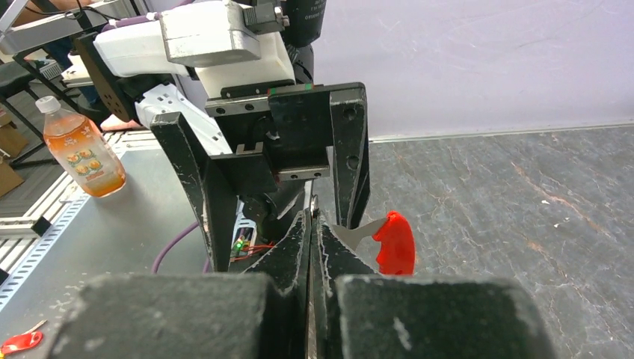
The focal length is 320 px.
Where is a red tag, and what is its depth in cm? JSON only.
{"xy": [395, 235], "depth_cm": 19.2}
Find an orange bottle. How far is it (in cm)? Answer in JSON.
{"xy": [82, 152], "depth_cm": 58.2}
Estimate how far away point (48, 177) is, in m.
2.065
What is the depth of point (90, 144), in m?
0.590
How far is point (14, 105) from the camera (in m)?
2.233
